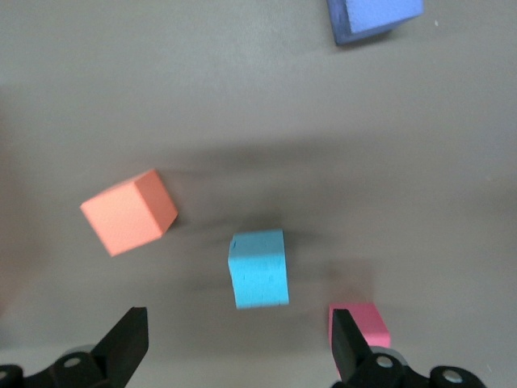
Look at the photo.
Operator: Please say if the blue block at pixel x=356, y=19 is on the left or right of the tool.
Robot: right
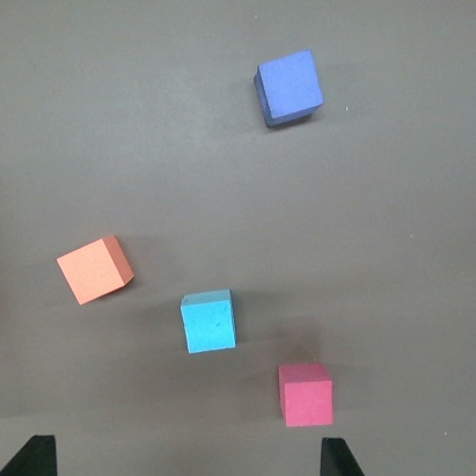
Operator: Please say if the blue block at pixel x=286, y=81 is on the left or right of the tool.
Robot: right
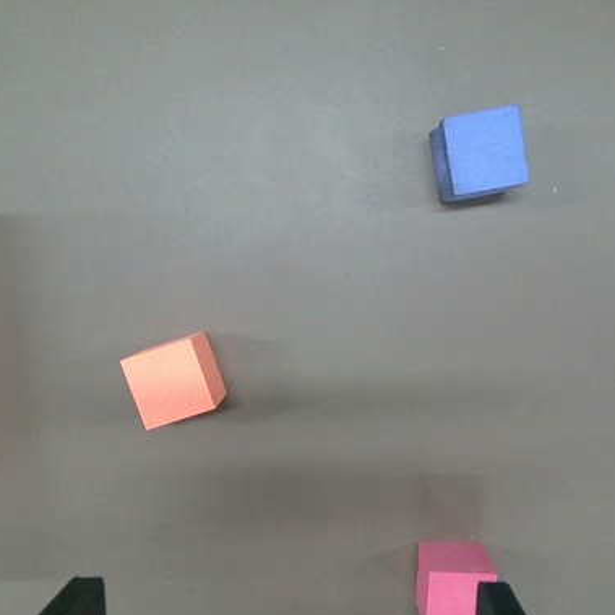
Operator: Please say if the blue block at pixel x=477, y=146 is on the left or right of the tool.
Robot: right
